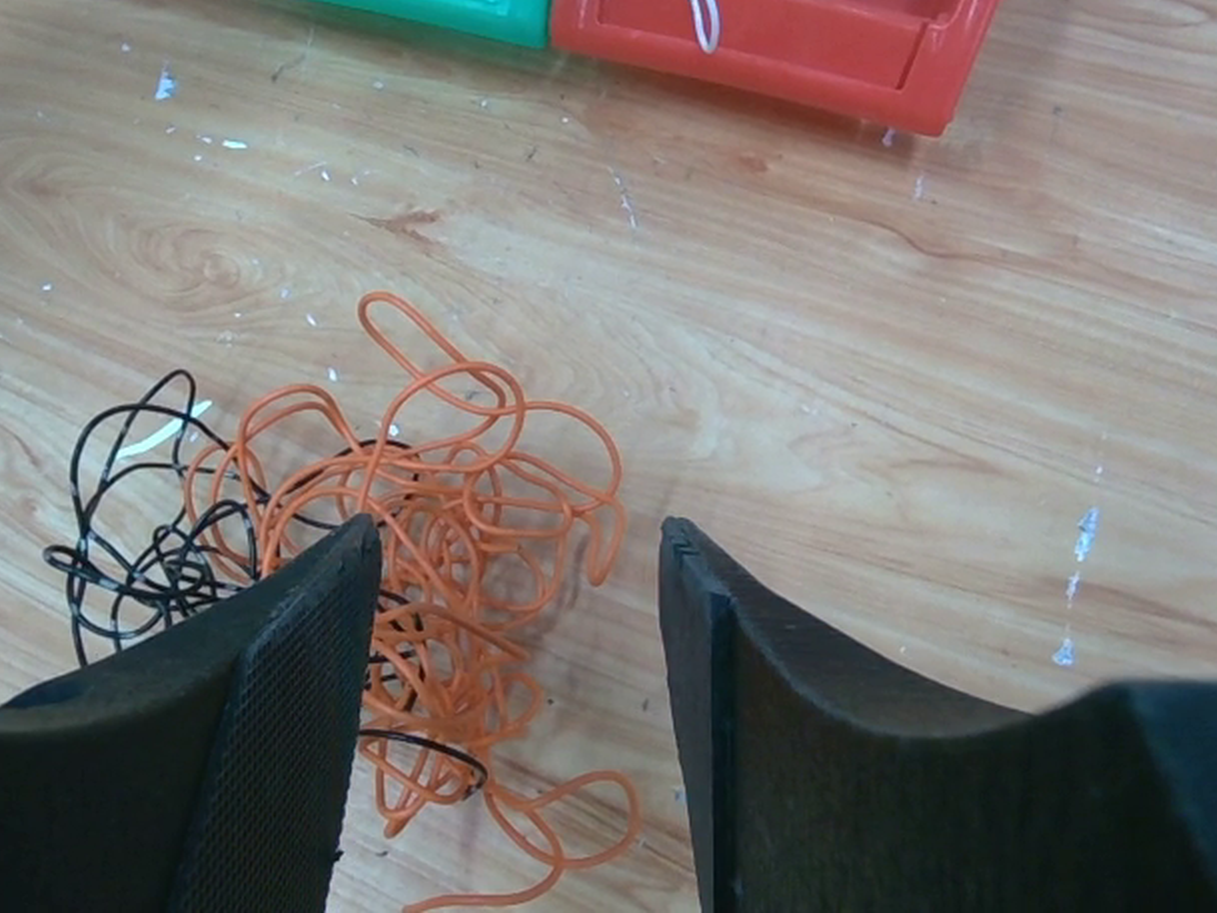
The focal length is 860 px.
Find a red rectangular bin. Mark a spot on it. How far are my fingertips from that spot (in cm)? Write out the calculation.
Where the fingertips would meet: at (521, 542), depth ≈ 14.9 cm
Red rectangular bin: at (860, 48), depth ≈ 23.6 cm
Ahead = object depth - fingertip depth = 23.6 - 14.9 = 8.7 cm
Right of the fingertips ≈ 9.0 cm
Down from the fingertips ≈ -12.4 cm
Total distance = √(ahead² + right² + down²) = √(8.7² + 9.0² + (-12.4)²) = 17.6 cm
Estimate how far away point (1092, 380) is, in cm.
23.6
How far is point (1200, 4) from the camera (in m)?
0.276
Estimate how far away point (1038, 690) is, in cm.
21.0
